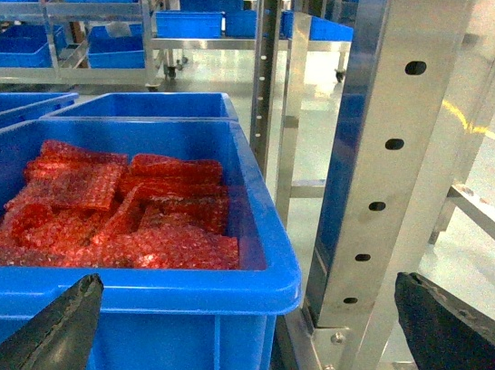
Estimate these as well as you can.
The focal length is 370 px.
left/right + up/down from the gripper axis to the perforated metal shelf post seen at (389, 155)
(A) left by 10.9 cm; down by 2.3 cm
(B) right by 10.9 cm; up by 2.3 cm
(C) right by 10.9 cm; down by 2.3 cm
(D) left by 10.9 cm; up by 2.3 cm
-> C
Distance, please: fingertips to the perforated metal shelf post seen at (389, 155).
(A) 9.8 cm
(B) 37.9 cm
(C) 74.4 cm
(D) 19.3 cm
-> D
